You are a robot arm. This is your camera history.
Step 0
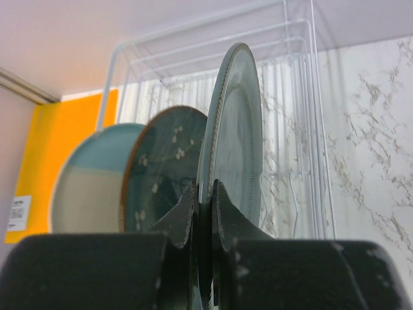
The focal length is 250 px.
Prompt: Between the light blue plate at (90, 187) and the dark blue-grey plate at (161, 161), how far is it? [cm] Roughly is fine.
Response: 9 cm

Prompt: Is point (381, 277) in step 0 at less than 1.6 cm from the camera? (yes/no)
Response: No

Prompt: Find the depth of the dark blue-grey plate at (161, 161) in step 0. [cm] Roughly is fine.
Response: 25 cm

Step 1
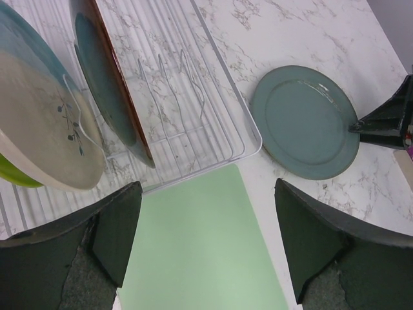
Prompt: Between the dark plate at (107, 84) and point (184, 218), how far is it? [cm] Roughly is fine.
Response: 23 cm

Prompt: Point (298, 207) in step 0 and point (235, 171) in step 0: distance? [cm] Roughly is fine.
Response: 17 cm

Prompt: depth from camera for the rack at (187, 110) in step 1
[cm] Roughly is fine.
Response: 42 cm

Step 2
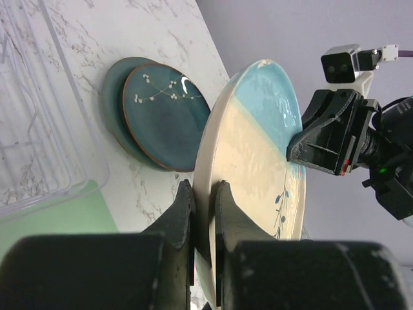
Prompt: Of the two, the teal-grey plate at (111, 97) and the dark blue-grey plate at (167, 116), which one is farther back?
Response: The dark blue-grey plate

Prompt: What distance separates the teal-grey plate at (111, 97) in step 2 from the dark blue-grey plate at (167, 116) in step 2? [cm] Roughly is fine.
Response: 12 cm

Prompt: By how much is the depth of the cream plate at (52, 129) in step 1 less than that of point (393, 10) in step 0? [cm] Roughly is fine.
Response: 7 cm

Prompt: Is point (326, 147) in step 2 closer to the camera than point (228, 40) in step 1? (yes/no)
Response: Yes

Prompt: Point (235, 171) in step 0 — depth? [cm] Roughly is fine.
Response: 22 cm

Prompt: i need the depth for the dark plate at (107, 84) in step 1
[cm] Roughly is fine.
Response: 20 cm

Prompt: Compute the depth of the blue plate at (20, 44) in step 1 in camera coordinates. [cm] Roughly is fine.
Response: 26 cm

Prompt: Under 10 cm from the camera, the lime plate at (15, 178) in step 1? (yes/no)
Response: No

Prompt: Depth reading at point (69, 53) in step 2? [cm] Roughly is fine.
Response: 39 cm

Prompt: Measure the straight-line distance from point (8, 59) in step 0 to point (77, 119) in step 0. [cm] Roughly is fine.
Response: 16 cm

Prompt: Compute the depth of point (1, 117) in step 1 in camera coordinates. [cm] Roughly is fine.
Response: 18 cm

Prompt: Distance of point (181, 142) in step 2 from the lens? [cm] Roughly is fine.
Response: 49 cm

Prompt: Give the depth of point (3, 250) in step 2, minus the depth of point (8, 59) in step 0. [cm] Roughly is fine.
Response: -22 cm

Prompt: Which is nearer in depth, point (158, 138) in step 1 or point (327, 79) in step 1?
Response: Point (158, 138) in step 1

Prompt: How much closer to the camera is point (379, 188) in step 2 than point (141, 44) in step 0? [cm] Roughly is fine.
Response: 8 cm

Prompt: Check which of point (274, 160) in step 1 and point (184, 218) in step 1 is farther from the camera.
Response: Point (274, 160) in step 1

